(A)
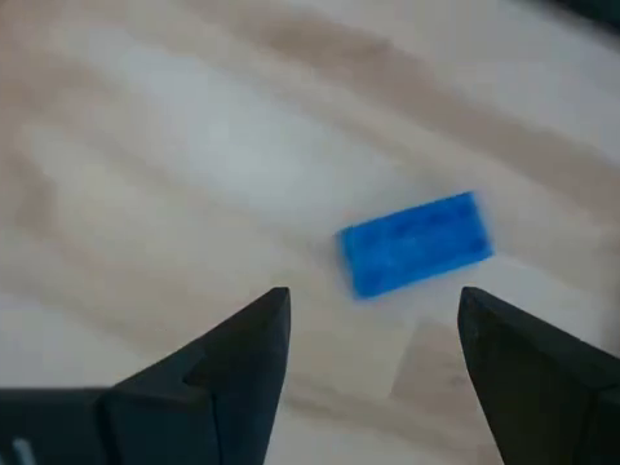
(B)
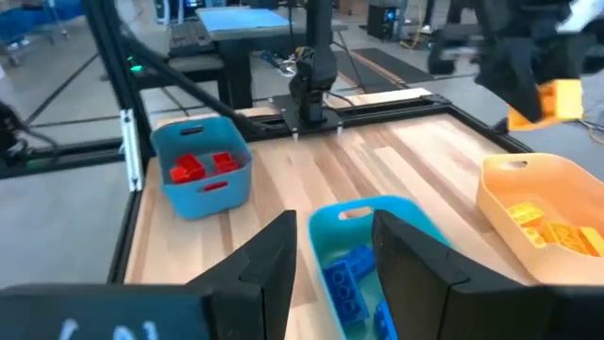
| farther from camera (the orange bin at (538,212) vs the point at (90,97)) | point at (90,97) |
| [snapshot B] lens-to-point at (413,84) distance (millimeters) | 3415 |
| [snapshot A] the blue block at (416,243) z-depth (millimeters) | 185 |
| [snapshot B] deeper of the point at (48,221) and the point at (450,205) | point at (48,221) |
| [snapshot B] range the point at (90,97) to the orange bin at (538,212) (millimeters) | 3745 |
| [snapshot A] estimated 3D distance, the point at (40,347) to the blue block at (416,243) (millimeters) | 173 |
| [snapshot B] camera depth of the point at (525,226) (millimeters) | 439 |
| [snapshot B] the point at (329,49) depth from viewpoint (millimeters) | 604 |
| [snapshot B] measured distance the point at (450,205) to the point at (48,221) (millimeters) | 2071 |
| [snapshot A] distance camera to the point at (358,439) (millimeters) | 190 |
